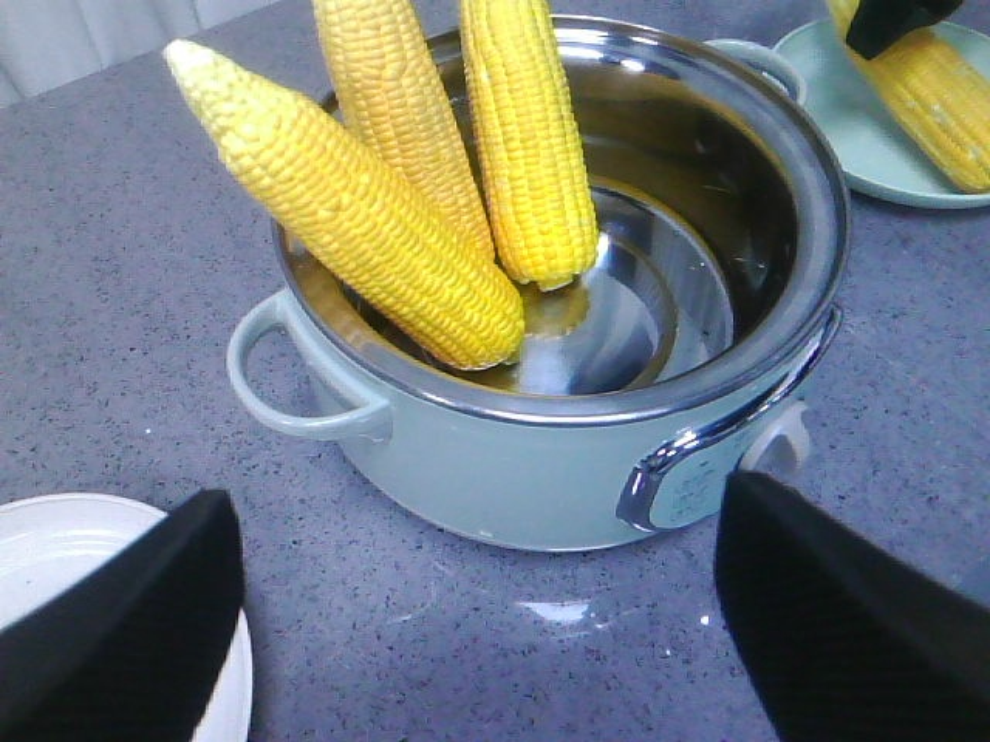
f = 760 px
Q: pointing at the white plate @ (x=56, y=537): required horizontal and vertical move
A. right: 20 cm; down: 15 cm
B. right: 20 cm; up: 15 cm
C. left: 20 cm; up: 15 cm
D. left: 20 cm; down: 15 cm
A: D
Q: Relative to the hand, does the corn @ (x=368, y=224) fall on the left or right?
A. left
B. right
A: A
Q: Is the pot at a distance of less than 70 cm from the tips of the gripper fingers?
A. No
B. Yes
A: B
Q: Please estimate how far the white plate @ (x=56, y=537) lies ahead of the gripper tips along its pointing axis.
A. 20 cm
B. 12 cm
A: A
